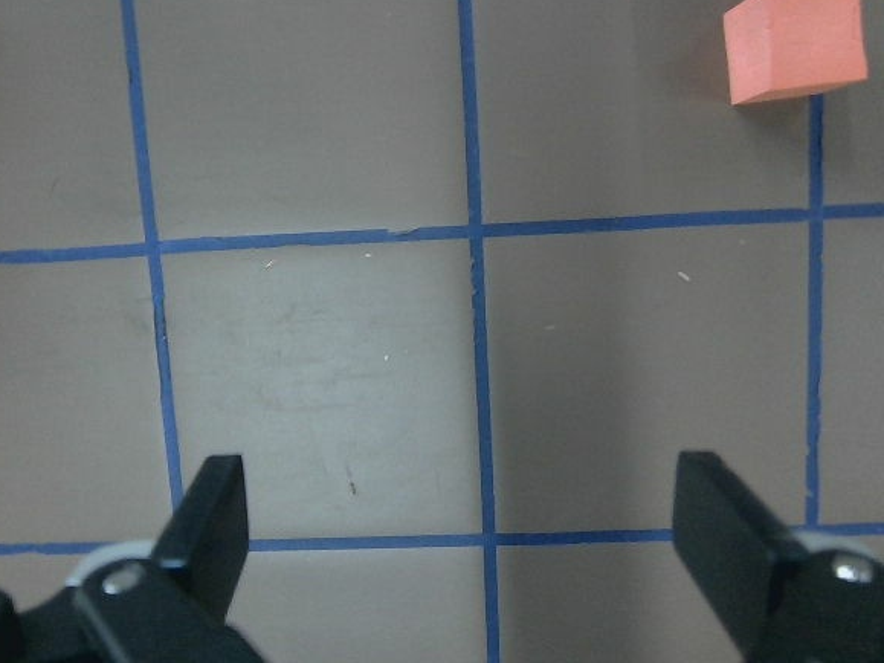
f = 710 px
[INFO] the orange block located at 794,37 ahead of fingertips along the gripper's pointing direction: 31.8 cm
[INFO] required lateral move for the orange block located at 794,37: right
[INFO] Gripper-view vertical move to the orange block located at 794,37: up
